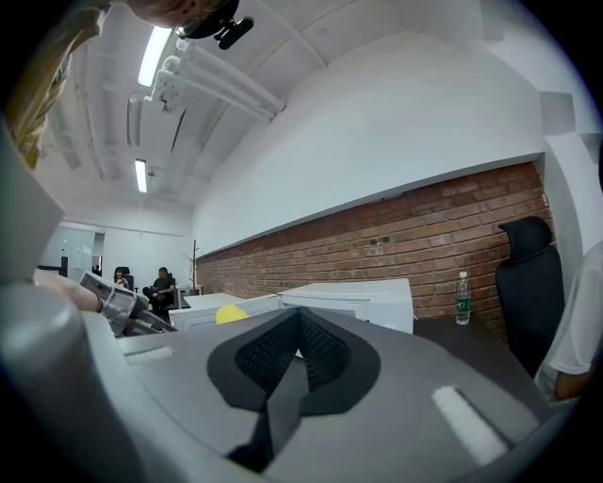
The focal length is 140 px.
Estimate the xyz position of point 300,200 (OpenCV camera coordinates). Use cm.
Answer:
(-1.3, -27.1, 97.0)

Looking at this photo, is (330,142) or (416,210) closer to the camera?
(416,210)

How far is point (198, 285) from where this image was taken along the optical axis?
307.8cm

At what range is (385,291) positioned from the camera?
355mm

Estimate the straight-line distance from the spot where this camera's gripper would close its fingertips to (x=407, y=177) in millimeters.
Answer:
759

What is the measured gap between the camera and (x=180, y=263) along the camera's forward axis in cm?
320.4

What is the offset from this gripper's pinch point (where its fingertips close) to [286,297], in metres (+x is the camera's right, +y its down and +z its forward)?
(-0.047, 0.156, 0.382)

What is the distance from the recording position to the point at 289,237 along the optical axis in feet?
3.895

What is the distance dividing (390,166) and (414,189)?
0.186 m

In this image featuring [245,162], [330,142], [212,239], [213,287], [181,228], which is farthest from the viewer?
[181,228]

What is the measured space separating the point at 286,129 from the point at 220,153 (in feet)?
5.584

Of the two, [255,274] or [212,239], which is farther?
[212,239]

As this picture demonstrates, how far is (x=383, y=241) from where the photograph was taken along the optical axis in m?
0.725

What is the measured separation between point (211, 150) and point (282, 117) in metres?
1.607

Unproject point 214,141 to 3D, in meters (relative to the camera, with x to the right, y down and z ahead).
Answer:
(-1.443, -1.606, 1.861)

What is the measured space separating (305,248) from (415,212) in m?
0.746

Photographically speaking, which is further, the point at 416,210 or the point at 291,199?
the point at 291,199

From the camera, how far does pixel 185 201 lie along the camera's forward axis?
135.61 inches

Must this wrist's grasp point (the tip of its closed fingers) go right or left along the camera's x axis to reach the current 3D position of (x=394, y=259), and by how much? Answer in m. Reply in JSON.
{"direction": "right", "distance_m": 0.500}

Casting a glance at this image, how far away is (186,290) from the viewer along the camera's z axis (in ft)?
8.846

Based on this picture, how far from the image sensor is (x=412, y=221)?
0.634 meters

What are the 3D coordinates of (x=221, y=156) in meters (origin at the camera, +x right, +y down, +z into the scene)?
(-1.467, -1.527, 2.196)

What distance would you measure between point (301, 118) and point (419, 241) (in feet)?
4.363

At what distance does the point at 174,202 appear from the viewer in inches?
129.01

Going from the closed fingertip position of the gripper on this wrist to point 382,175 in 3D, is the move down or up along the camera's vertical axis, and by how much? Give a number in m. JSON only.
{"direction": "up", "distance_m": 0.374}

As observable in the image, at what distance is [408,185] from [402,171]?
0.074 m

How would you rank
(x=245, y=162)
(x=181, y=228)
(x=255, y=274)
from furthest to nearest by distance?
(x=181, y=228) > (x=245, y=162) > (x=255, y=274)
